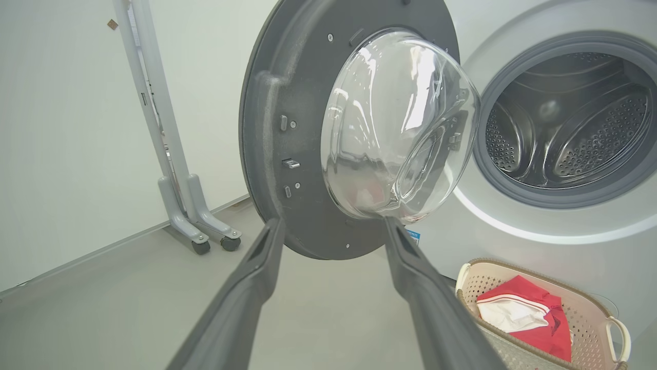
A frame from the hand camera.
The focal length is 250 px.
Judging by eye, the point at (534, 70) is 44.5 centimetres from the camera.
In the real scene, the point at (293, 58) and the point at (262, 341) are separated by 49.0 centimetres, point to point.
From the viewpoint of this photo, the point at (293, 58) is 14.4 centimetres away.
The point at (587, 82) appears at a camera distance of 41.4 centimetres.
In this image, the point at (509, 102) is behind the point at (591, 14) by roughly 15.1 centimetres.
The distance between the camera and the point at (262, 341) comes out to 47.0 centimetres.
Taking depth into account, the point at (591, 14) and the point at (509, 102) are 17.2 centimetres apart.
